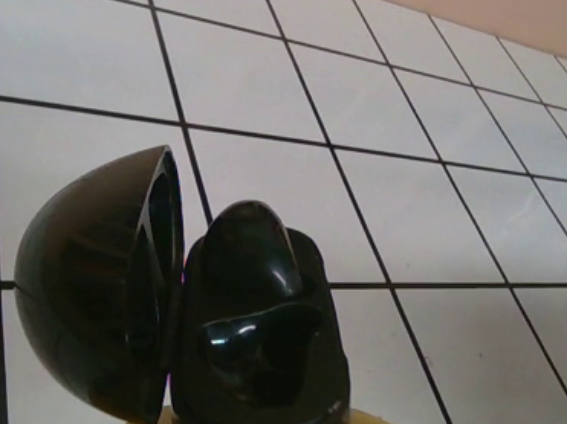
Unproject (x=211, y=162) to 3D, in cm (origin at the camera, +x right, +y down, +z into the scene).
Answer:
(-3.8, -2.6, 31.9)

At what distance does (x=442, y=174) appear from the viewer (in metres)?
0.427

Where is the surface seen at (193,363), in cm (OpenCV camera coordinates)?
(-1.0, 1.7, 6.8)

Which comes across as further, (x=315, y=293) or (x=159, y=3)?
(x=159, y=3)

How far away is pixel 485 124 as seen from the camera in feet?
1.665

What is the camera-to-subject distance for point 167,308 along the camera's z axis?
0.244 feet

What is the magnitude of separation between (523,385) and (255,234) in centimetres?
30.3

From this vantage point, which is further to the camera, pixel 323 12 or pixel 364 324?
pixel 323 12

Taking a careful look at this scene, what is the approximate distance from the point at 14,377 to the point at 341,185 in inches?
8.55

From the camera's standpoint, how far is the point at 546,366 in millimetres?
354

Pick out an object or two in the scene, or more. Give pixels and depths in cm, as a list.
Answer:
- black charging case (252, 377): 6.8 cm

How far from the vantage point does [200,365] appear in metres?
0.068

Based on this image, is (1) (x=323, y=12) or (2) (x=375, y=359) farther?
(1) (x=323, y=12)

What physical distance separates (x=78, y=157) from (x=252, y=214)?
218mm

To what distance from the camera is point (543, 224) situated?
0.454 meters

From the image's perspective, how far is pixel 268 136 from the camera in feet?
1.168

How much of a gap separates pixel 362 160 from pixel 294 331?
32.3 centimetres

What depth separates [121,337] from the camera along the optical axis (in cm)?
6.2
